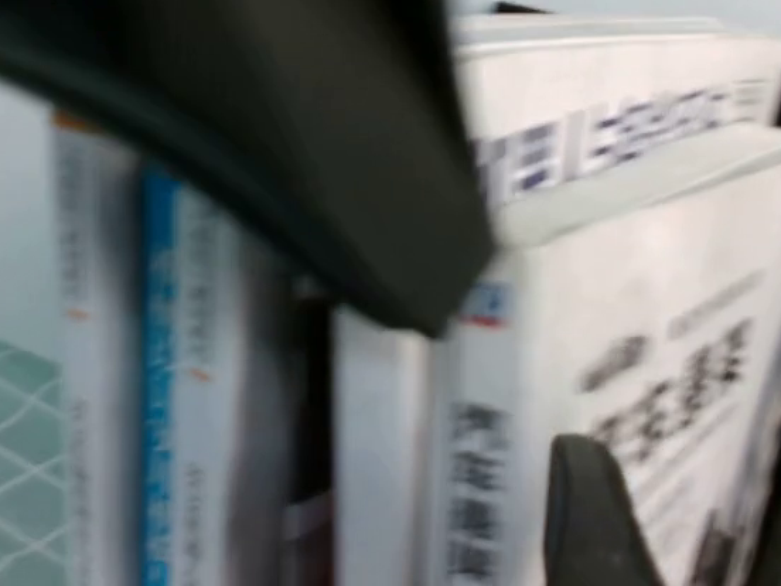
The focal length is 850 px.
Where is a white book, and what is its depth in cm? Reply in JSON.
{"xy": [96, 169], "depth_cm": 18.8}
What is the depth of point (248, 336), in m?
0.179
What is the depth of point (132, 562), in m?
0.227
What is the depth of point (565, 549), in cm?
8.4
